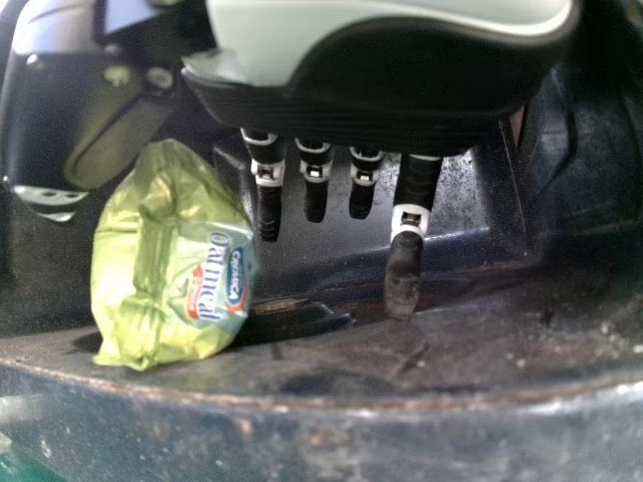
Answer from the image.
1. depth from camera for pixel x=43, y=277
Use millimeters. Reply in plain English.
The distance between the lens and pixel x=43, y=277 is 226 millimeters.
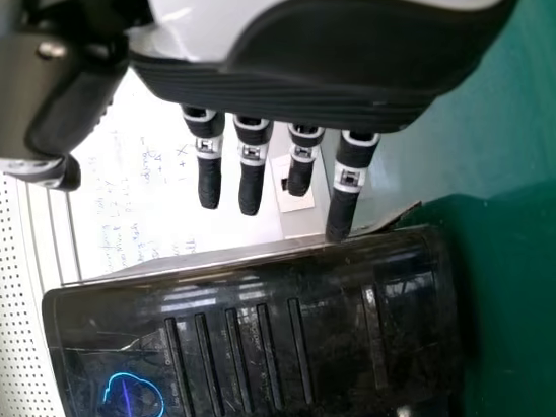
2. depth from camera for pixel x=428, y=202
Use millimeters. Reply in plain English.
The distance between the lens and pixel x=428, y=202 is 259 millimeters.
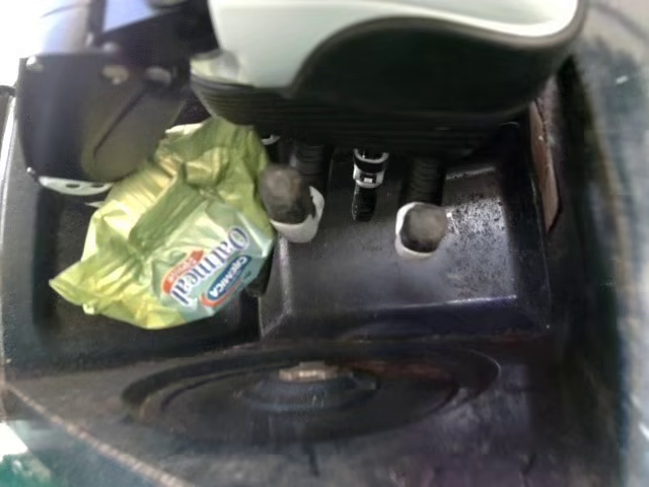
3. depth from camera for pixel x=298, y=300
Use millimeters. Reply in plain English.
The distance between the lens and pixel x=298, y=300 is 385 millimeters.
